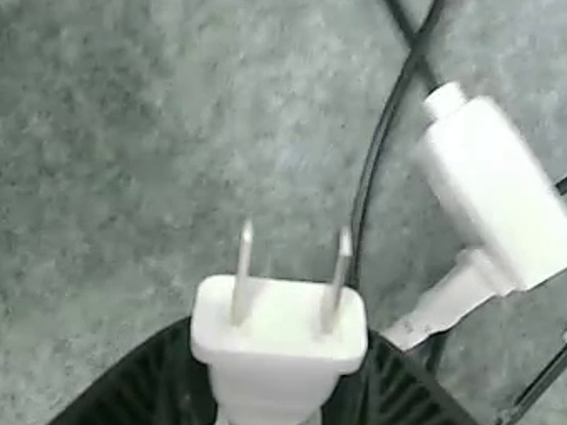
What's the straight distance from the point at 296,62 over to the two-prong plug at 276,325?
4 inches
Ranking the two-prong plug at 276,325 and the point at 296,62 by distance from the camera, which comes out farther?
the point at 296,62
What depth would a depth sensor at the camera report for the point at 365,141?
8 inches
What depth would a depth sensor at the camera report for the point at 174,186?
8 inches
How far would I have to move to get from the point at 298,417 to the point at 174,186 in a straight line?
3 inches
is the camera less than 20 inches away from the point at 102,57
yes
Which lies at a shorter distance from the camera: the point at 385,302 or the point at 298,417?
the point at 298,417
